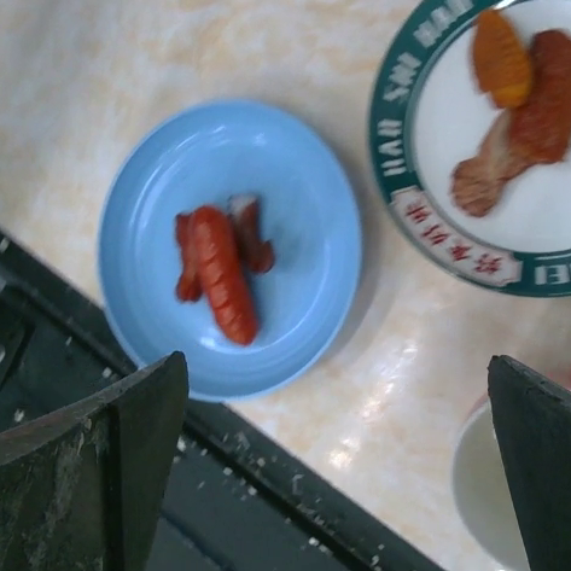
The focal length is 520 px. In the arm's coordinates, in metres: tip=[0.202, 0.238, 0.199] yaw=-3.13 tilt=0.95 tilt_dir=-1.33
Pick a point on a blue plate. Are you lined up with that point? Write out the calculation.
Blue plate: pixel (231, 147)
Where the gripper would land if lowered vertically: (435, 339)
Error right in the image: about -0.137 m
Error up in the image: about 0.131 m
Image right, in the arm's axes = (cos(yaw), sin(yaw)) = (cos(-3.13), sin(-3.13)) = (-1.000, -0.012)
Image up, in the arm's axes = (-sin(yaw), cos(yaw)) = (0.012, -1.000)
Move = error right * image right + error up * image up = -0.137 * (-1.000, -0.012) + 0.131 * (0.012, -1.000) = (0.139, -0.129) m
Goal = tip + move = (0.202, 0.238) + (0.139, -0.129) = (0.341, 0.109) m
Length of the move = sqrt(0.139^2 + (-0.129)^2) = 0.190 m
Lined up (within 0.02 m)? 0.190 >= 0.02, so no
